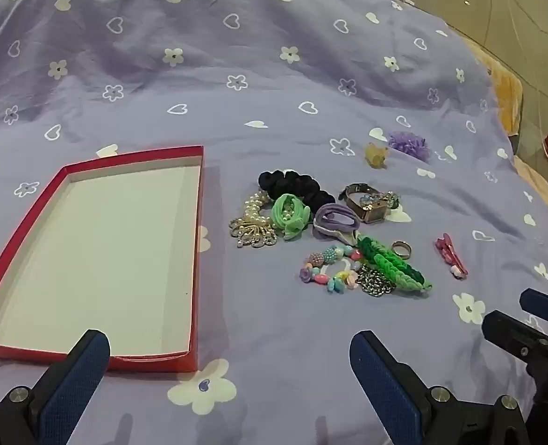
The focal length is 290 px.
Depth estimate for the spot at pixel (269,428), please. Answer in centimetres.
about 13.1cm
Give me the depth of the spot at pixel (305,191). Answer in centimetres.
about 31.1cm
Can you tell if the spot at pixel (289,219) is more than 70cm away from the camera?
no
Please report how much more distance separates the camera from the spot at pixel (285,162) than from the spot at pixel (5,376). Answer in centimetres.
about 26.7cm
